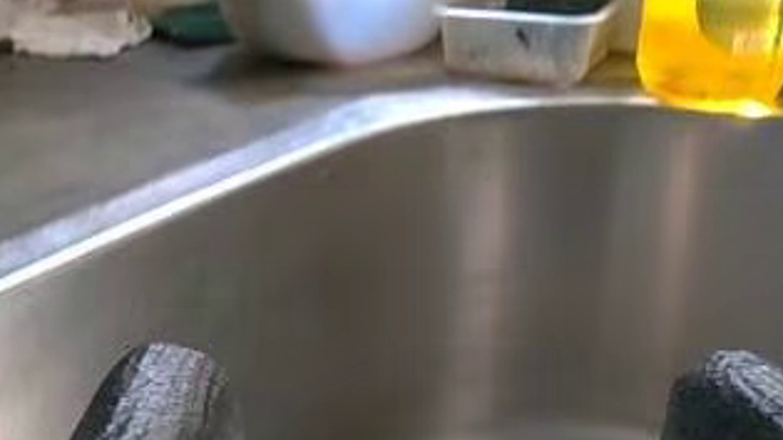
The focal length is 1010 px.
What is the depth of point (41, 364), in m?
0.288
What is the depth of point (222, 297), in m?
0.355
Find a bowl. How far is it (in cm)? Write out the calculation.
Position in the image: (344, 11)
Endpoints: (225, 10), (436, 8)
Size in pixels = sqrt((436 - 225)**2 + (10 - 8)**2) = 211 px
Actual size ~ 10.8 cm
Depth = focal length * actual size / size in pixels = 1010 * 10.8 / 211 = 51.7 cm
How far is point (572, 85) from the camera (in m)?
0.469
